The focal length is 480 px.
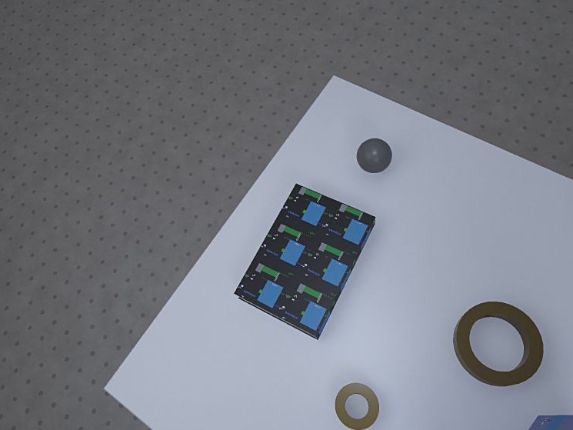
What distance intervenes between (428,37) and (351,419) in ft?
5.071

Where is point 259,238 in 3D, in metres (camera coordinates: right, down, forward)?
(-0.044, 0.038, 0.779)

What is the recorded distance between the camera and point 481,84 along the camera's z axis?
5.521ft

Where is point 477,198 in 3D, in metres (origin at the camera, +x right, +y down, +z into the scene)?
(0.300, -0.027, 0.759)

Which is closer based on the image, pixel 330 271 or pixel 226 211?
pixel 330 271

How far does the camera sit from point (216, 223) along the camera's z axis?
160.2cm

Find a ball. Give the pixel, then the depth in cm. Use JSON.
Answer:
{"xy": [374, 155], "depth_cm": 75.1}

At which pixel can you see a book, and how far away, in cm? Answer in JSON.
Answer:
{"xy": [306, 260], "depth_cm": 72.1}

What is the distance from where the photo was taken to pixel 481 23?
178.4cm

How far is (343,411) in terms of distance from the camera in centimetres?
64.7

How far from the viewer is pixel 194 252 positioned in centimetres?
157.1

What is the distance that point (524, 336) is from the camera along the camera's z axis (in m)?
0.659

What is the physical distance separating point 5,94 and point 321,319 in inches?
73.35

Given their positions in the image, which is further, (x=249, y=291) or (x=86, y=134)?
(x=86, y=134)

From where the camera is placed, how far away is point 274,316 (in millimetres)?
726

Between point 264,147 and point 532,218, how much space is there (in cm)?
108.6

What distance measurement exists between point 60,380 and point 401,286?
1206 millimetres

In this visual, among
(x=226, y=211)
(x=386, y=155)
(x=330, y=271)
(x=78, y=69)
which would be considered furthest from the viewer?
(x=78, y=69)

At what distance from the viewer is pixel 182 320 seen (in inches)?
29.21
